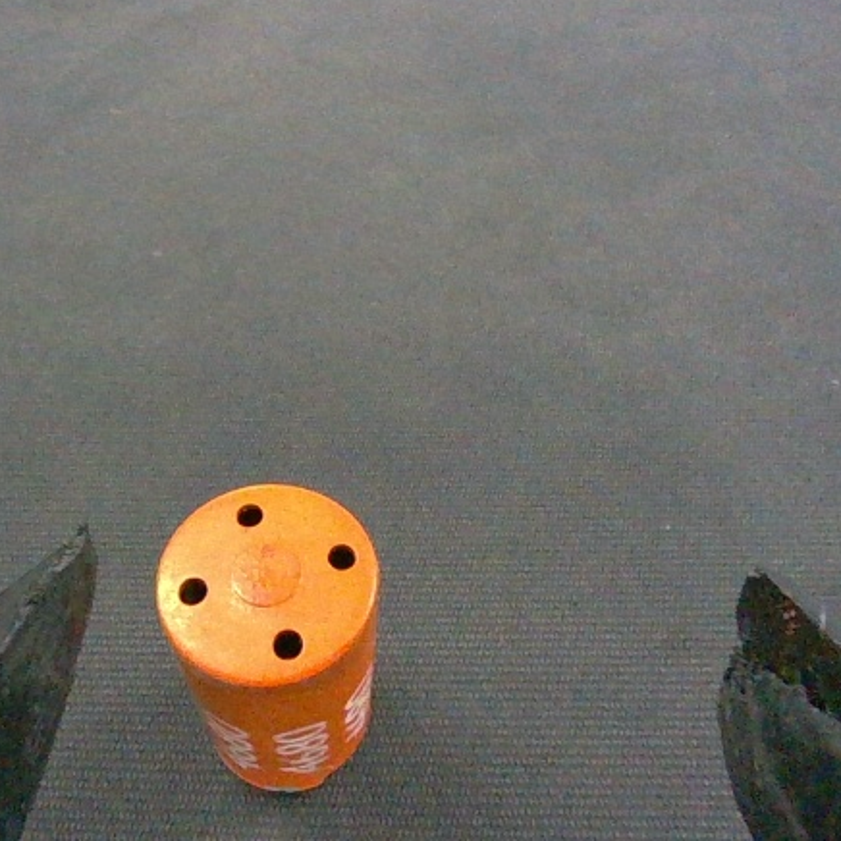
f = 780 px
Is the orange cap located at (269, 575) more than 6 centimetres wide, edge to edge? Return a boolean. false
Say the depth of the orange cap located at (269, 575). 6.1 inches
